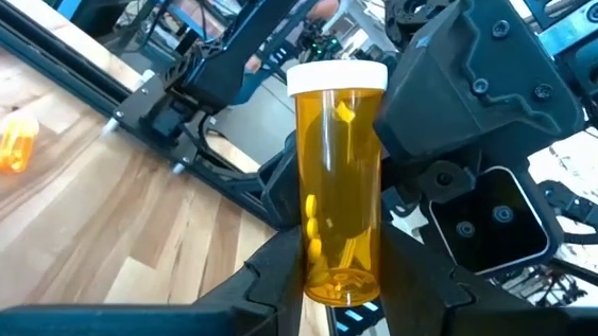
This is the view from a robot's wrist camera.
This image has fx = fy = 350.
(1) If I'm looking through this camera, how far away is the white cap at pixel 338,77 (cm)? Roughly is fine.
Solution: ~9 cm.
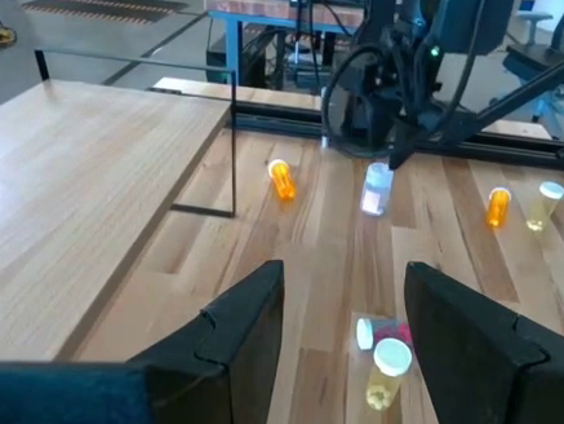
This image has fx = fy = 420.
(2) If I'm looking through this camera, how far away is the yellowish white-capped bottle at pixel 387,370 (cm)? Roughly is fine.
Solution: ~29 cm.
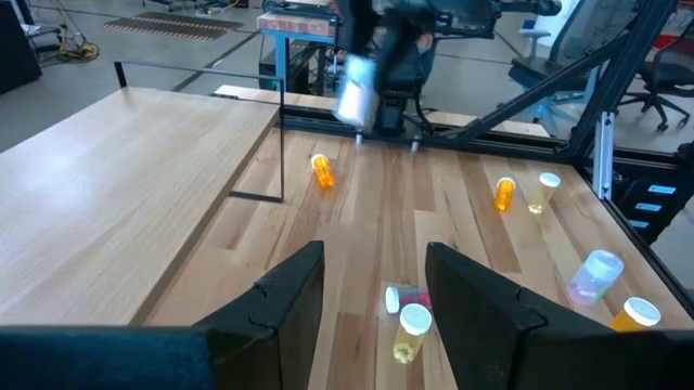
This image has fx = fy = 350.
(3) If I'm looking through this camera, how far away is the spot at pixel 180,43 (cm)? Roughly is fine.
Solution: ~379 cm.
